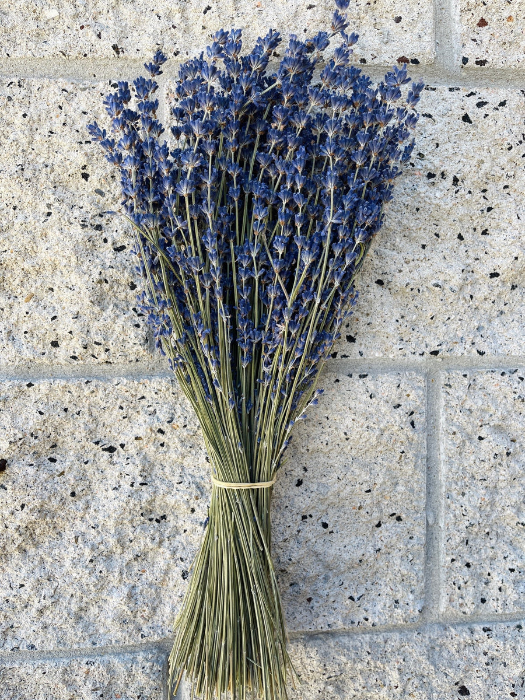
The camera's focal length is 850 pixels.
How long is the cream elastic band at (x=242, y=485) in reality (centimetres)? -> 3.7
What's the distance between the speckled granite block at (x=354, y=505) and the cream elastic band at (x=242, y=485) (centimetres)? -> 9.8
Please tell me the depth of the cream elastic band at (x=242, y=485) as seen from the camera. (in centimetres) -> 50.4
